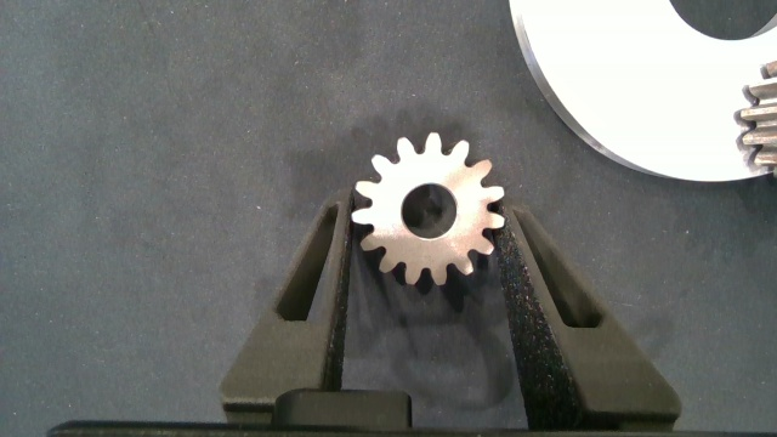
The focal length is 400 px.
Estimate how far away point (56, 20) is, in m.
0.12
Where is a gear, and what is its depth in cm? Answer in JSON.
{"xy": [435, 171], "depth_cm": 10.8}
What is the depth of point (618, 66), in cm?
11.9
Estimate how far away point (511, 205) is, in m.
0.12
